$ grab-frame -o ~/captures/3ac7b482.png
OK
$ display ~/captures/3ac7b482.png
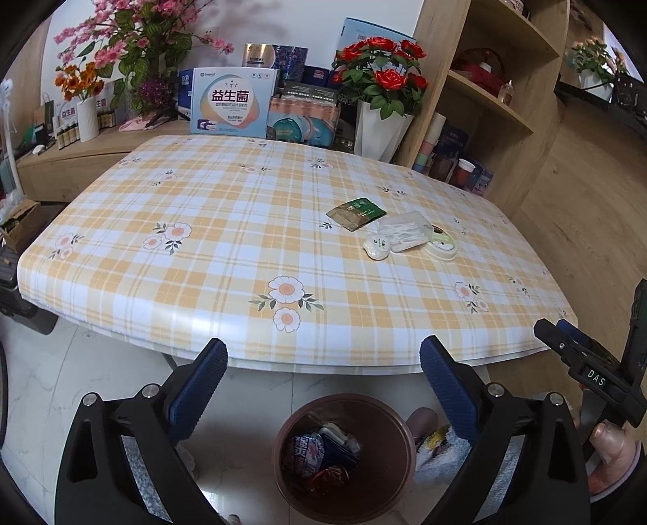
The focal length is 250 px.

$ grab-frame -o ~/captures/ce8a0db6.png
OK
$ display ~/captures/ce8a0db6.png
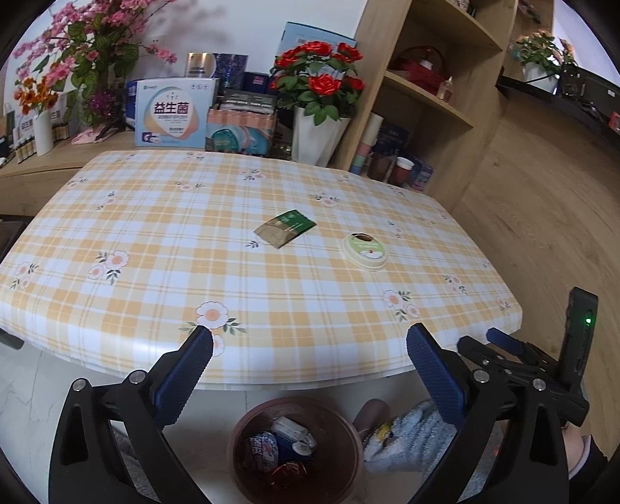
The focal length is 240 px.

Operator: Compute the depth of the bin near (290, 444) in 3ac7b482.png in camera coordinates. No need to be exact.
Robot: 45 cm
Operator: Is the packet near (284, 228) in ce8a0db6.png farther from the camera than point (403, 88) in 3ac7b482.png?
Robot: no
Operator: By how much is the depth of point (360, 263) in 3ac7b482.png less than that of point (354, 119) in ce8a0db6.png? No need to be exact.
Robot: 33 cm
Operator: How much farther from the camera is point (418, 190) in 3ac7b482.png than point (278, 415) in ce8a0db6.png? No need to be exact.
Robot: 11 cm
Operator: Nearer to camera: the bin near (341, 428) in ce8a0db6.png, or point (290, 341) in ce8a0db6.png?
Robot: point (290, 341) in ce8a0db6.png
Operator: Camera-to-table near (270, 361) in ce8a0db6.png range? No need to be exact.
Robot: 24 cm
